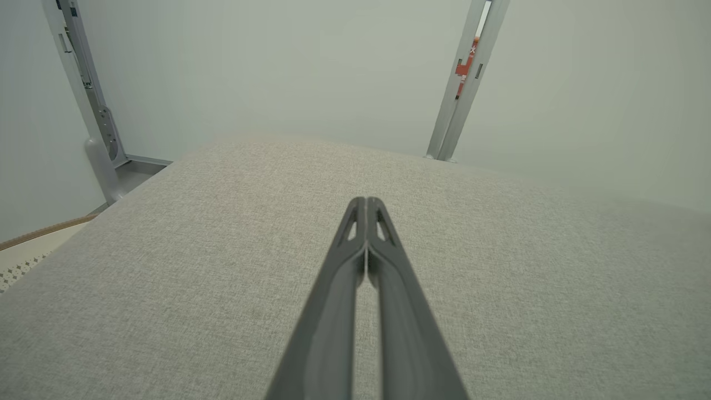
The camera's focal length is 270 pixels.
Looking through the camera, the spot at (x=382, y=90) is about 71.3 centimetres away.
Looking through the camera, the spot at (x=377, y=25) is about 63.4 centimetres away.
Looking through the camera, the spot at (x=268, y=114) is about 77.2 centimetres away.
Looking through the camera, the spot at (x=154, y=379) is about 15.9 centimetres away.
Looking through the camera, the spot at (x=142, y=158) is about 88.3 centimetres away.
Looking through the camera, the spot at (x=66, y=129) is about 54.6 centimetres away.
